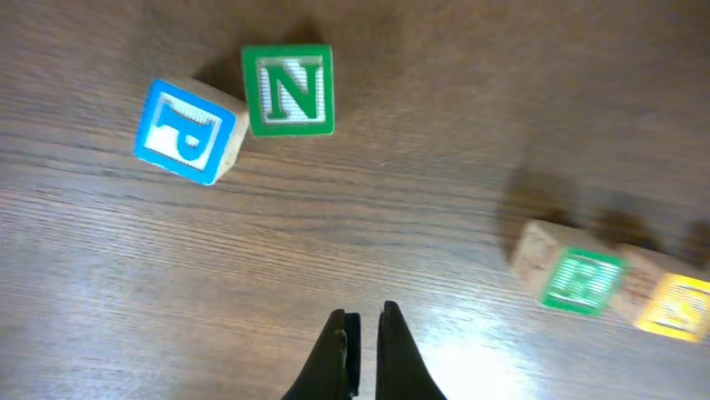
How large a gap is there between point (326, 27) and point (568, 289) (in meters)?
0.152

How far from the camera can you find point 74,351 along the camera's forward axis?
7.61 inches

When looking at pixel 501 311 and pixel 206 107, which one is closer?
pixel 206 107

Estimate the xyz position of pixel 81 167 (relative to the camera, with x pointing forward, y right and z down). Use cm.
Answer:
(16.1, -12.3, -1.5)

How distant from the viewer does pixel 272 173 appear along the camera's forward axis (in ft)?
0.543

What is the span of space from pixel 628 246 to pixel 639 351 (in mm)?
75

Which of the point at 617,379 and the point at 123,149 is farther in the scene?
the point at 617,379

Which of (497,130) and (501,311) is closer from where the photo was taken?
(497,130)

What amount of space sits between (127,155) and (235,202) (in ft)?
0.169

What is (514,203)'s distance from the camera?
17.5 cm

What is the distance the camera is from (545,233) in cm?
16.6

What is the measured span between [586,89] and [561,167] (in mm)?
36

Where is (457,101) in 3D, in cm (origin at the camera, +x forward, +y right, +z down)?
(15.8, 4.5, -4.3)

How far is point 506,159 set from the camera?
16.7 centimetres

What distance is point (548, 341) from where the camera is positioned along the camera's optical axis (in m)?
0.204

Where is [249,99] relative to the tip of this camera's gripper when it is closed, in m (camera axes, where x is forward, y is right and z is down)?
(0.030, -0.036, -0.069)

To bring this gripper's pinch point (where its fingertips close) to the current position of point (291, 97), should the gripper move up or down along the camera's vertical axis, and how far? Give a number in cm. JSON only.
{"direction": "up", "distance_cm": 7.0}

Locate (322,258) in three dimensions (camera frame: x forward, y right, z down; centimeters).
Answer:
(18.1, -1.6, 2.9)

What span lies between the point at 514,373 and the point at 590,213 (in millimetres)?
103

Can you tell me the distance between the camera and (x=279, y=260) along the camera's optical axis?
180 millimetres

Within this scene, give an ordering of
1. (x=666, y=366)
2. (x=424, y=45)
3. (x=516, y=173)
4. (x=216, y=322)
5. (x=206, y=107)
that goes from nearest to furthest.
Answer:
(x=206, y=107) < (x=424, y=45) < (x=516, y=173) < (x=216, y=322) < (x=666, y=366)

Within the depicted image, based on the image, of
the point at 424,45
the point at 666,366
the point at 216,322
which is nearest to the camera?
the point at 424,45

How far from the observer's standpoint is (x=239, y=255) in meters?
0.178

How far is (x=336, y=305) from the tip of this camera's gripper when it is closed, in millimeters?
97

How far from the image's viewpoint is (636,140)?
0.167 m

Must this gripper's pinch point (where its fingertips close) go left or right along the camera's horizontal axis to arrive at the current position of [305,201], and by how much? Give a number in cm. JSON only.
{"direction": "left", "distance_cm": 2.2}
